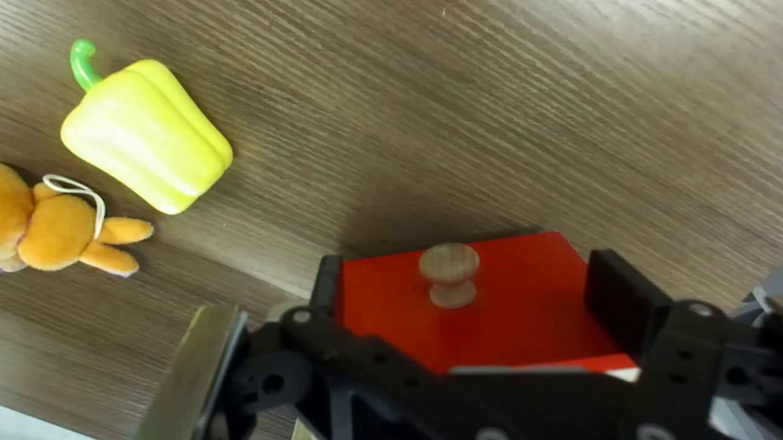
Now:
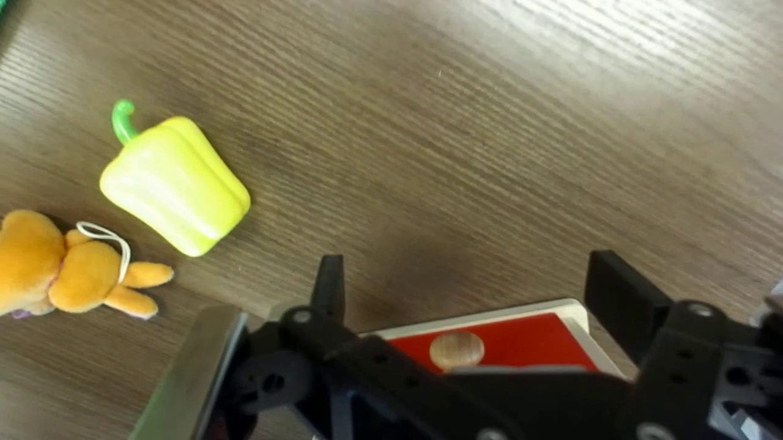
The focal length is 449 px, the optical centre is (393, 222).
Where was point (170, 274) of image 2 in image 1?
[149, 230]
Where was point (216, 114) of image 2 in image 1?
[191, 55]
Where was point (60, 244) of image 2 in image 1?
[27, 198]
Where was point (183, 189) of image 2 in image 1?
[155, 142]
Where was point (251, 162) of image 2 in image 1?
[232, 111]
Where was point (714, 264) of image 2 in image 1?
[729, 228]
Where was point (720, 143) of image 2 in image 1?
[753, 97]
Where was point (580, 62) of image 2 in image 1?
[604, 0]
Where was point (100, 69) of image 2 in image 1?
[55, 0]
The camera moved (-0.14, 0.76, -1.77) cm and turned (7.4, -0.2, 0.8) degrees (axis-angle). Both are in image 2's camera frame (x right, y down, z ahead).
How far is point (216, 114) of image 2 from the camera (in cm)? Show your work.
Match in image 1: (191, 55)
Lens distortion: small
Without the rotation = (191, 55) rotated by (-7.4, 0.2, -0.8) degrees = (199, 121)
Shift in x = 199 - 216 = -17 px
Pixels from centre = 199 - 393 = -194 px
Depth = (focal length * move right - pixels from centre * move ahead) / shift = (449 * (-0.14) - (-194) * (-1.77)) / (-17) = (-62.86 - 343.38) / (-17) = -406.24 / (-17) = 23.9 cm
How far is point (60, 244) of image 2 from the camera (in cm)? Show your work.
Match in image 1: (27, 198)
Lens distortion: small
Without the rotation = (27, 198) rotated by (-7.4, 0.2, -0.8) degrees = (29, 261)
Shift in x = 29 - 60 = -31 px
Pixels from centre = 29 - 393 = -364 px
Depth = (focal length * move right - pixels from centre * move ahead) / shift = (449 * (-0.14) - (-364) * (-1.77)) / (-31) = (-62.86 - 644.28) / (-31) = -707.14 / (-31) = 22.8 cm
